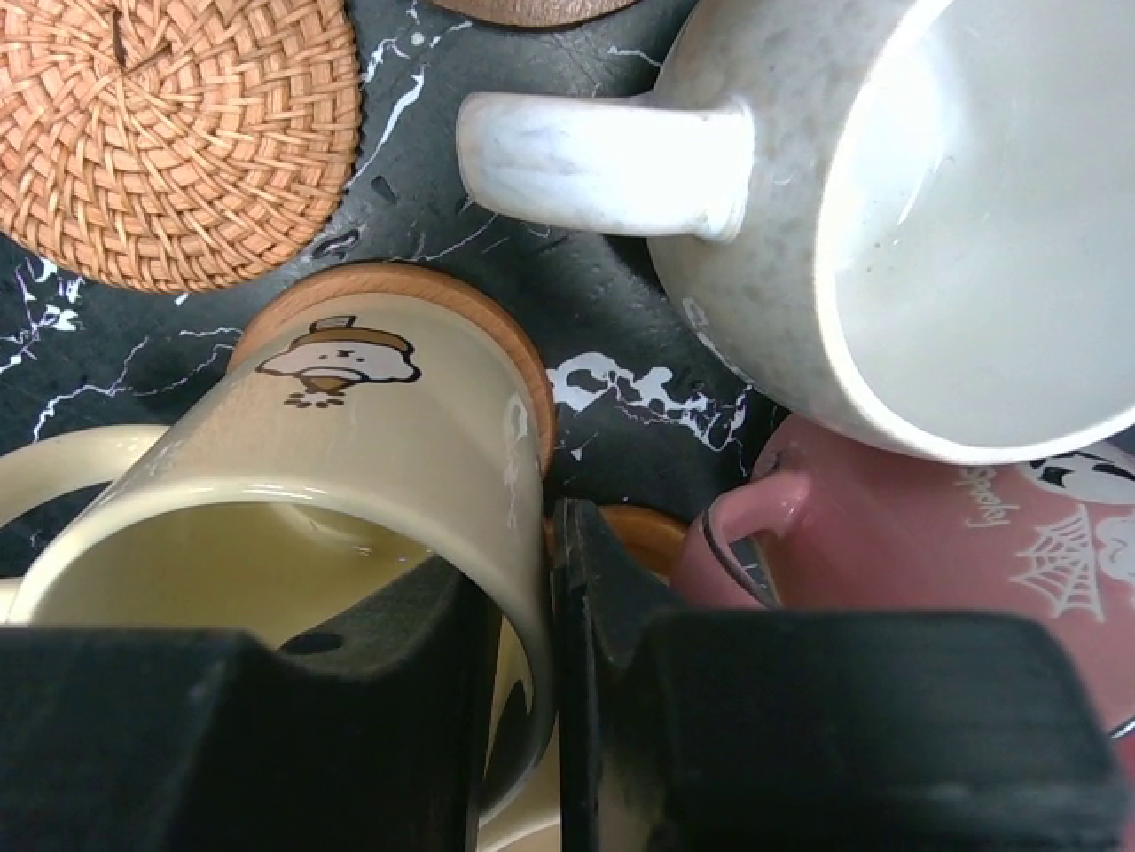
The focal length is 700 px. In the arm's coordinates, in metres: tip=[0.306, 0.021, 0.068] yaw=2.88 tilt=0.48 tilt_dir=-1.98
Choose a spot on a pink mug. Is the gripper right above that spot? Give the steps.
Pink mug: at (848, 524)
Going straight down, the gripper lands at: (530, 511)
Gap right in the picture ≈ 0.068 m
Gap up in the picture ≈ -0.003 m
Picture right, in the arm's axes = (cos(yaw), sin(yaw)) = (cos(2.88), sin(2.88)) = (-0.966, 0.259)
Picture up, in the arm's axes = (-sin(yaw), cos(yaw)) = (-0.259, -0.966)
Move = gap right * picture right + gap up * picture up = 0.068 * (-0.966, 0.259) + (-0.003) * (-0.259, -0.966) = (-0.065, 0.021) m
New position = tip + move = (0.306, 0.021) + (-0.065, 0.021) = (0.241, 0.042) m
Length of the move = sqrt((-0.065)^2 + 0.021^2) = 0.068 m
Lined up (within 0.02 m)? 0.068 >= 0.02, so no
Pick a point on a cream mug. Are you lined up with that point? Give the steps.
Cream mug: at (373, 435)
Going straight down, the gripper lands at: (530, 511)
Gap right in the picture ≈ -0.025 m
Gap up in the picture ≈ 0.032 m
Picture right, in the arm's axes = (cos(yaw), sin(yaw)) = (cos(2.88), sin(2.88)) = (-0.966, 0.259)
Picture up, in the arm's axes = (-sin(yaw), cos(yaw)) = (-0.259, -0.966)
Move = gap right * picture right + gap up * picture up = -0.025 * (-0.966, 0.259) + 0.032 * (-0.259, -0.966) = (0.016, -0.037) m
New position = tip + move = (0.306, 0.021) + (0.016, -0.037) = (0.322, -0.016) m
Length of the move = sqrt(0.016^2 + (-0.037)^2) = 0.040 m
Lined up (within 0.02 m)? 0.040 >= 0.02, so no
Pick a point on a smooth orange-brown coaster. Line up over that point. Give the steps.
Smooth orange-brown coaster: at (399, 279)
Going straight down, the gripper lands at: (530, 511)
Gap right in the picture ≈ -0.030 m
Gap up in the picture ≈ 0.041 m
Picture right, in the arm's axes = (cos(yaw), sin(yaw)) = (cos(2.88), sin(2.88)) = (-0.966, 0.259)
Picture up, in the arm's axes = (-sin(yaw), cos(yaw)) = (-0.259, -0.966)
Move = gap right * picture right + gap up * picture up = -0.030 * (-0.966, 0.259) + 0.041 * (-0.259, -0.966) = (0.018, -0.047) m
New position = tip + move = (0.306, 0.021) + (0.018, -0.047) = (0.324, -0.026) m
Length of the move = sqrt(0.018^2 + (-0.047)^2) = 0.050 m
Lined up before moving (within 0.02 m)? 0.050 >= 0.02, so no
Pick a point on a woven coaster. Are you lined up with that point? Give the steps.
Woven coaster: at (180, 134)
Going straight down, the gripper lands at: (530, 511)
Gap right in the picture ≈ -0.077 m
Gap up in the picture ≈ 0.074 m
Picture right, in the arm's axes = (cos(yaw), sin(yaw)) = (cos(2.88), sin(2.88)) = (-0.966, 0.259)
Picture up, in the arm's axes = (-sin(yaw), cos(yaw)) = (-0.259, -0.966)
Move = gap right * picture right + gap up * picture up = -0.077 * (-0.966, 0.259) + 0.074 * (-0.259, -0.966) = (0.055, -0.091) m
New position = tip + move = (0.306, 0.021) + (0.055, -0.091) = (0.361, -0.070) m
Length of the move = sqrt(0.055^2 + (-0.091)^2) = 0.106 m
Lined up (within 0.02 m)? 0.106 >= 0.02, so no
